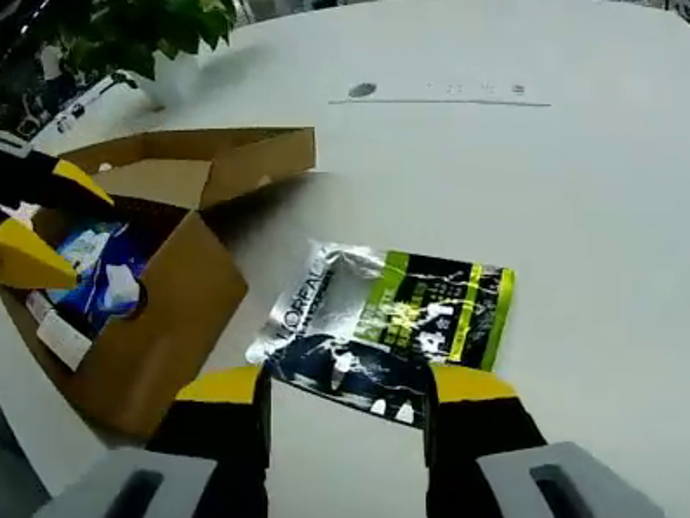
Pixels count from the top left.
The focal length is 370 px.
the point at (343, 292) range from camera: 0.266 m
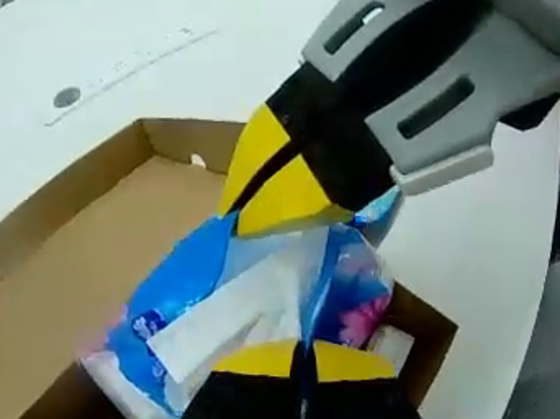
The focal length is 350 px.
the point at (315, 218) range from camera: 0.110 m
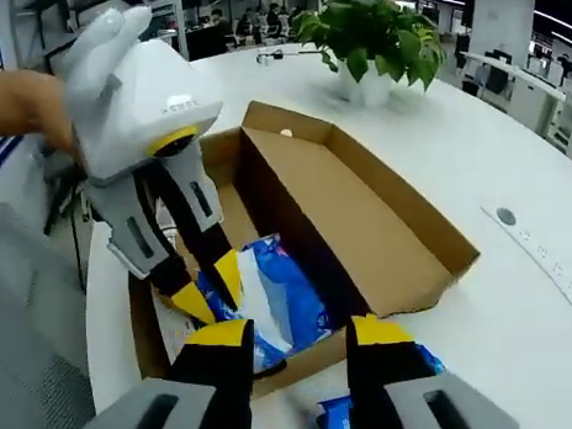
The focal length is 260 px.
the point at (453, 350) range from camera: 0.189 m
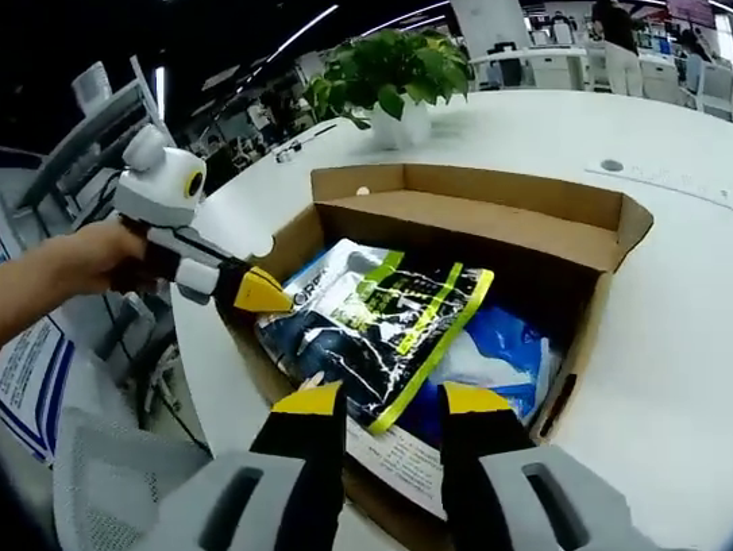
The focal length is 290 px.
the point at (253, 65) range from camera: 4.672 m
